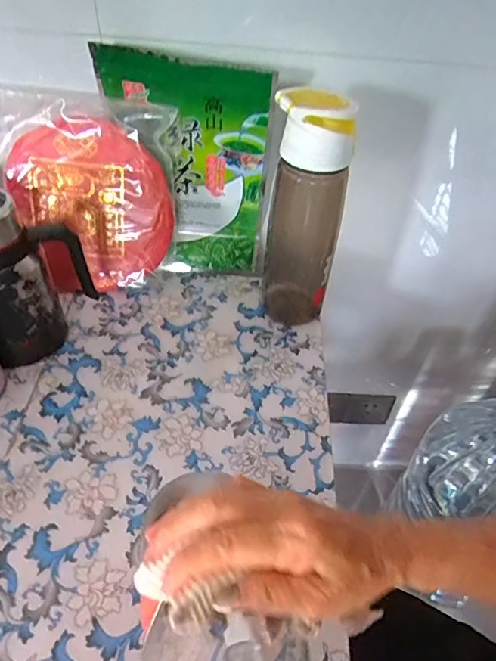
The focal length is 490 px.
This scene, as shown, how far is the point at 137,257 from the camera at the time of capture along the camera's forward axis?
0.564 m

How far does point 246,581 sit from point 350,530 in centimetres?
6.4

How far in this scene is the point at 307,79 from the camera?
48.8cm

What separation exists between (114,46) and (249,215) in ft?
0.735

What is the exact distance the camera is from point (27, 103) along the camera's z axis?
1.631 feet

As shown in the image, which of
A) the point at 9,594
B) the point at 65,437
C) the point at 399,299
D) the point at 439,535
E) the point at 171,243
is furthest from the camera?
the point at 399,299

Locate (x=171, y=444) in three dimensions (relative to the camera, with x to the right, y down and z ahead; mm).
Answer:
(-71, 106, 455)

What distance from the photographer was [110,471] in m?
0.434

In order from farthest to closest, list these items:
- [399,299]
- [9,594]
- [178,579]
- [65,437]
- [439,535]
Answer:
1. [399,299]
2. [65,437]
3. [9,594]
4. [439,535]
5. [178,579]

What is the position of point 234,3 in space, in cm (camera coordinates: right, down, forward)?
(-1.5, -37.0, 56.0)

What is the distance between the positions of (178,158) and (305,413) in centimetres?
31.2

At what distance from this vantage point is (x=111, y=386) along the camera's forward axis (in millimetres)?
498

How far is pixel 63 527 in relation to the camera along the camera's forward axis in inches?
15.68

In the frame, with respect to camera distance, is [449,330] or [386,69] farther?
[449,330]

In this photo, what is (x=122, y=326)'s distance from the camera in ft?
1.825

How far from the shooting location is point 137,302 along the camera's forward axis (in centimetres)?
58.6

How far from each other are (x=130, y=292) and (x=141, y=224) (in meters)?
0.087

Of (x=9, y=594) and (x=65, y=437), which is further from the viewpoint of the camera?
(x=65, y=437)

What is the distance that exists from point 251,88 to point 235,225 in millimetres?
178

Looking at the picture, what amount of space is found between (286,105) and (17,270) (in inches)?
10.98

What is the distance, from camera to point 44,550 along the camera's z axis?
1.264ft

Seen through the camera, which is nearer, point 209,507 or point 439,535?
point 209,507

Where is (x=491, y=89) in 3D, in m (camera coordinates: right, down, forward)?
(0.252, -0.249, 0.505)
